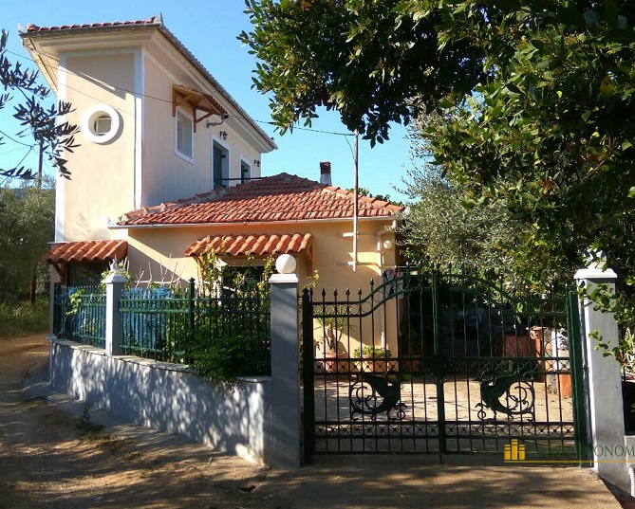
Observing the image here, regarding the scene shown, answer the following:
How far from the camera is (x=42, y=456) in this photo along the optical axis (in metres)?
6.66

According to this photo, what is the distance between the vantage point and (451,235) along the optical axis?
10.8 metres

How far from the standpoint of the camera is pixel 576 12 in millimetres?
2516

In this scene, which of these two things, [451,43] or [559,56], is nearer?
[559,56]

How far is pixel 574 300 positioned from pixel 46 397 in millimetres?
8867

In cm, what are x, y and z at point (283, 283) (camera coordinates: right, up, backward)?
(-37, -32, -598)

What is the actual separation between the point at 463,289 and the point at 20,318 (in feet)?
69.8

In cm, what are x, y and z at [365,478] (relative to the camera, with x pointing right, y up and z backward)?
(48, -224, -547)

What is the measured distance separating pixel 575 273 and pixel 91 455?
594 cm

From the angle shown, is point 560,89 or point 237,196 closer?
point 560,89

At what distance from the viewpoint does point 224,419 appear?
20.9ft

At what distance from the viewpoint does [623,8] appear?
11.3 ft

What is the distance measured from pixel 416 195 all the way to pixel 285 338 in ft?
22.0

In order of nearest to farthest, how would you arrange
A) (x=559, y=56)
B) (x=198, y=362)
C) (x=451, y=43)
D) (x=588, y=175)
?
(x=559, y=56) → (x=588, y=175) → (x=451, y=43) → (x=198, y=362)

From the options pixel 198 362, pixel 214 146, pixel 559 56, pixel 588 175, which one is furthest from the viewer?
pixel 214 146

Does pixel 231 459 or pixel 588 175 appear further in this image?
pixel 231 459

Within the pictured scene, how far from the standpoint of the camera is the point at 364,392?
957 cm

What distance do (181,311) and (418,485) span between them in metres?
3.66

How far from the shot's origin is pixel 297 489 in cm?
530

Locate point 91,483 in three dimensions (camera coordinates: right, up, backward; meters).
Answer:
(-2.36, -2.39, -5.70)

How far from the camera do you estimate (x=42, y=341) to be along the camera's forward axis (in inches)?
784

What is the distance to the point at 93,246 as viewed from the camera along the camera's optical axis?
12398 millimetres

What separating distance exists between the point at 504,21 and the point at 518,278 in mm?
5122
